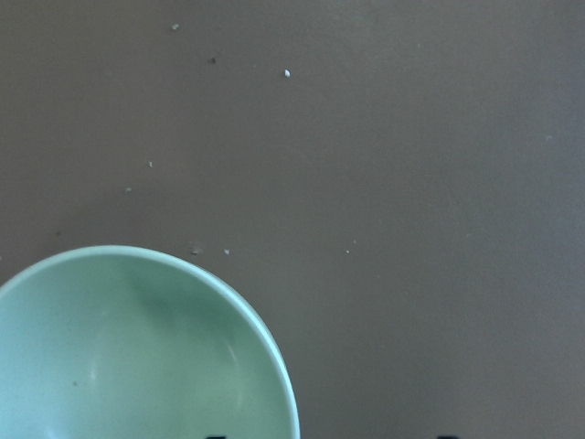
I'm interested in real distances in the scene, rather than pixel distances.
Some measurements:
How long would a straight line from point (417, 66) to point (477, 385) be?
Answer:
Around 151 millimeters, point to point.
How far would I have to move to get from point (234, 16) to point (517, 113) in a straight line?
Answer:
Roughly 142 millimeters in a straight line.
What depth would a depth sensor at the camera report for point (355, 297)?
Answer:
About 200 millimeters.
